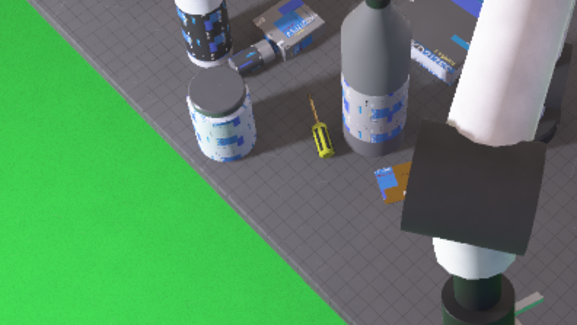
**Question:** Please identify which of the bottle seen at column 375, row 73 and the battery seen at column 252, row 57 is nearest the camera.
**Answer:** the bottle

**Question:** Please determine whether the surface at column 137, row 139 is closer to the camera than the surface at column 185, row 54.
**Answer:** no

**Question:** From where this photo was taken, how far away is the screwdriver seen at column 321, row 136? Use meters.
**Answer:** 1.38 m

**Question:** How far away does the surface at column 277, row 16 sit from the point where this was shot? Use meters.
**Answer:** 1.48 m

